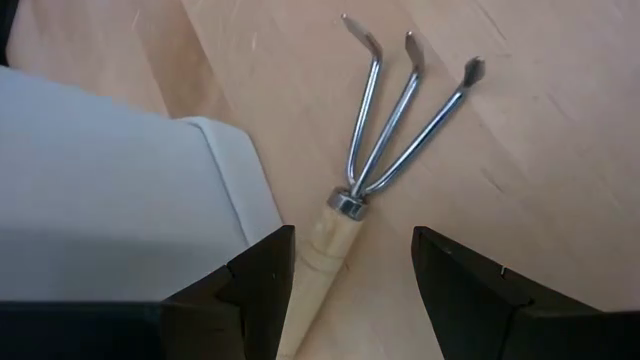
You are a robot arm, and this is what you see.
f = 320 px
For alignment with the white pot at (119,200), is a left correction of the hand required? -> Yes.
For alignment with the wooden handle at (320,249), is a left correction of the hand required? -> Yes.
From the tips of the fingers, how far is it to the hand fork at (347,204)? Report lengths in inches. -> 0.6 inches.
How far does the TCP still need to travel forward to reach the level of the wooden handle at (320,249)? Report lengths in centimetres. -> 1.0 centimetres.
